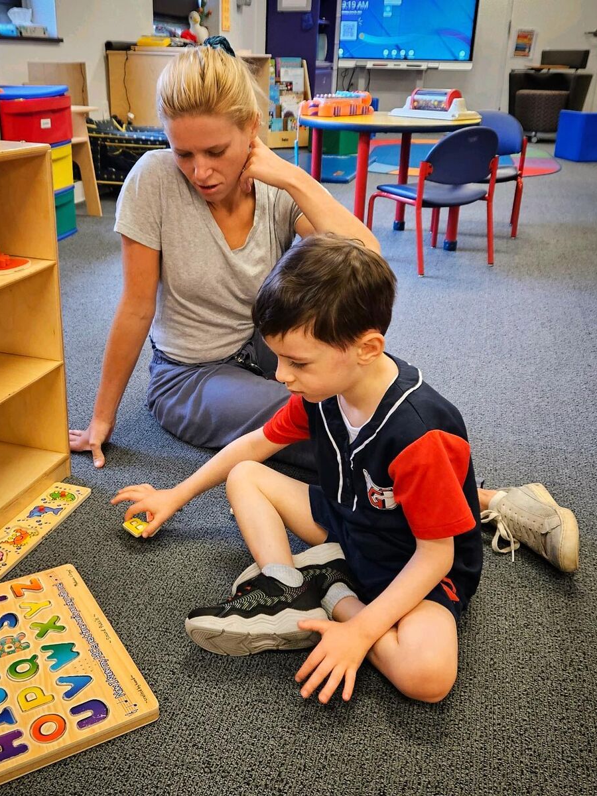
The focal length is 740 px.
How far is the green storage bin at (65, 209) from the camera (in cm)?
365.2
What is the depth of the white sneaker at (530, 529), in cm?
136.1
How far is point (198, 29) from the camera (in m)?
5.461
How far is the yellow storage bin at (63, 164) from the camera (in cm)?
349.6
